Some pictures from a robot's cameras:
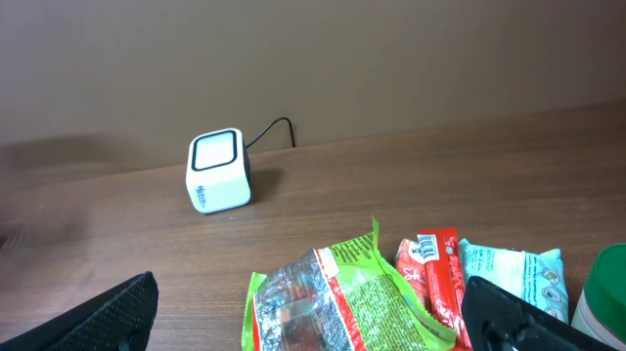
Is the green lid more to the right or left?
right
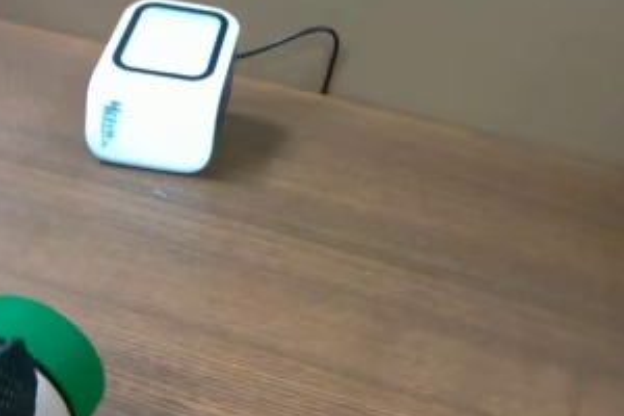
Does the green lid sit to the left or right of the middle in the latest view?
left
